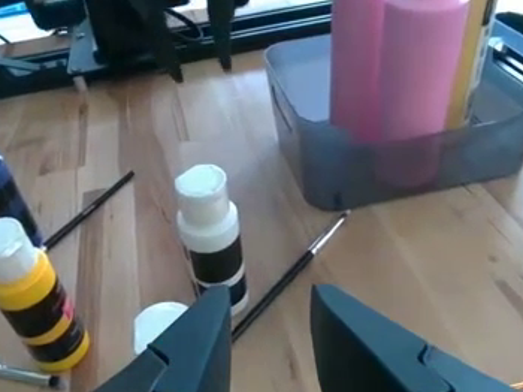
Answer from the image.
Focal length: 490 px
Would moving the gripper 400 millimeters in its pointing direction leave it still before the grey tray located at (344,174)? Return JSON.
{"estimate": false}
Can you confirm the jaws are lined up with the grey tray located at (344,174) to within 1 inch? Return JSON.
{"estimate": false}
